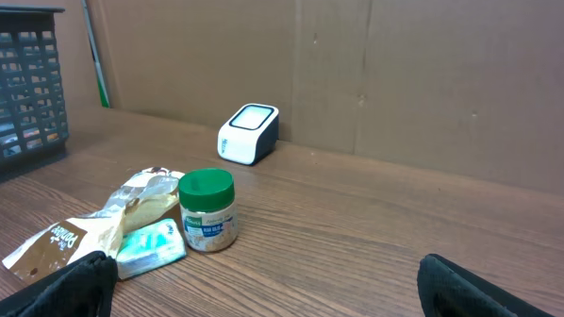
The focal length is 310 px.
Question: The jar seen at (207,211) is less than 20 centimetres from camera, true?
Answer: No

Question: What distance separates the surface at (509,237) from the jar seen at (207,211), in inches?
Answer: 15.5 inches

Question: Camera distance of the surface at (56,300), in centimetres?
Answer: 6.8 centimetres

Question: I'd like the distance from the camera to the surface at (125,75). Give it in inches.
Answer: 36.9 inches

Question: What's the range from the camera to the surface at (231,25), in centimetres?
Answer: 68.5 centimetres

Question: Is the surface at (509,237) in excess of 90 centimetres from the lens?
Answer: No

